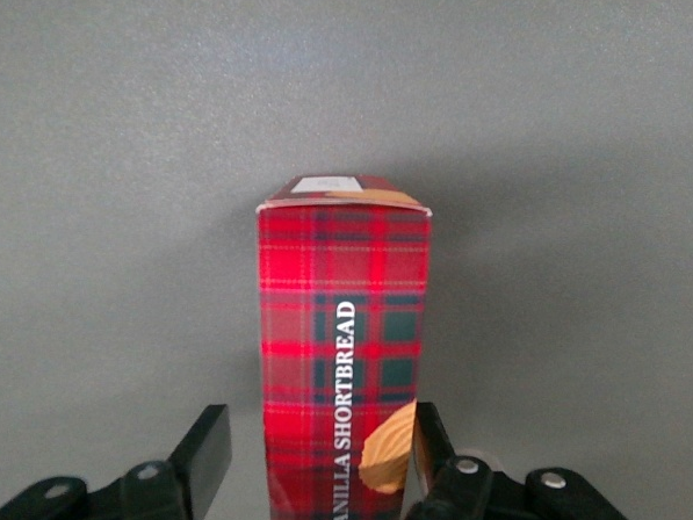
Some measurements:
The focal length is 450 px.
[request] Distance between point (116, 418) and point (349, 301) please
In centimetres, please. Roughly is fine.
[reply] 18 centimeters.
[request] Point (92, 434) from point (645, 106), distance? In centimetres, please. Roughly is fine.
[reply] 31 centimeters.
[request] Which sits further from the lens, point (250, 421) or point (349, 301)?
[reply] Point (250, 421).
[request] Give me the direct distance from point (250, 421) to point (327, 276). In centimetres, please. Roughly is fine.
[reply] 15 centimeters.
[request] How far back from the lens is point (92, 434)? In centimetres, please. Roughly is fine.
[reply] 23 centimeters.
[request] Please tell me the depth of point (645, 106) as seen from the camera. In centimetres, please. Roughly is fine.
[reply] 20 centimeters.
